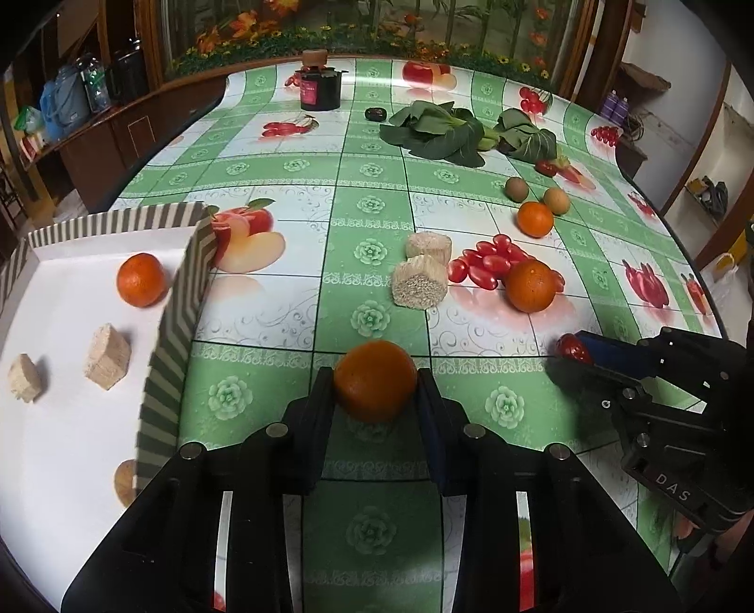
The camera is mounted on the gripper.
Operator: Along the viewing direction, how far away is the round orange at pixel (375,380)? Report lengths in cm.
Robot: 10 cm.
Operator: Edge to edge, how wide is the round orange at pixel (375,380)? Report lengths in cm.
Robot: 3 cm.
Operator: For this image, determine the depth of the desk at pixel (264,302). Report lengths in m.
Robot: 0.15 m.
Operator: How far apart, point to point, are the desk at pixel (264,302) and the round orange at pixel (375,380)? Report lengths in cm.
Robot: 8 cm.
